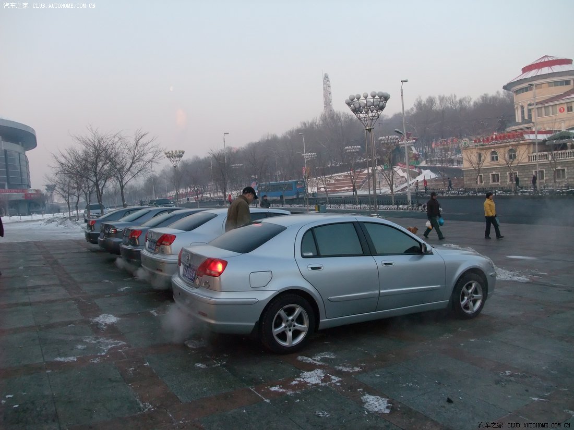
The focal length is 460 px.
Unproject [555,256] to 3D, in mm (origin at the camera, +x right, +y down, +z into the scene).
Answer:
(6693, 1039, 11477)

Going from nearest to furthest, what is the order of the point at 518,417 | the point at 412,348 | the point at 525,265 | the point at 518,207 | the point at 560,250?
the point at 518,417
the point at 412,348
the point at 525,265
the point at 560,250
the point at 518,207

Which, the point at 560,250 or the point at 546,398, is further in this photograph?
the point at 560,250

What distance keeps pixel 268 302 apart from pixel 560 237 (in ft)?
45.0

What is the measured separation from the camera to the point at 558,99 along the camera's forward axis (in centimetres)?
6400

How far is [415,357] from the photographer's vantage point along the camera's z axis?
16.0 ft

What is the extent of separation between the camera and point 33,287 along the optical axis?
9.04 meters

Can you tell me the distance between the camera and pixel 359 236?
571 centimetres

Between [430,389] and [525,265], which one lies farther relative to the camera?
[525,265]

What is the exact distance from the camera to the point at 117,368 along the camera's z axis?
4.66m

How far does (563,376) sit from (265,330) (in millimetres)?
2901

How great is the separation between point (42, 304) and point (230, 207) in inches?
136

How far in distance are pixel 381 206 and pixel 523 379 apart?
33.8 m

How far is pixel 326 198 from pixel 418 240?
43980mm

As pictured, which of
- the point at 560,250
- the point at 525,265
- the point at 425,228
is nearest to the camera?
the point at 525,265

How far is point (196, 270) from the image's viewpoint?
17.2ft

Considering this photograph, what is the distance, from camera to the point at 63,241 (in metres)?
20.2

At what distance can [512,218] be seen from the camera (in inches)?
885

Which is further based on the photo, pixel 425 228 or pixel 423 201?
pixel 423 201

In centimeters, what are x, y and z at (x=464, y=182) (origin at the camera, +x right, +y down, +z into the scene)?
(2301, -427, 5991)

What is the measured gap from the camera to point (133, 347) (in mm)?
5309

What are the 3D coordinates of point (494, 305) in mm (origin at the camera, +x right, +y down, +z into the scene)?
(3182, 1381, 7059)

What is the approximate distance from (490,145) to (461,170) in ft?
79.1
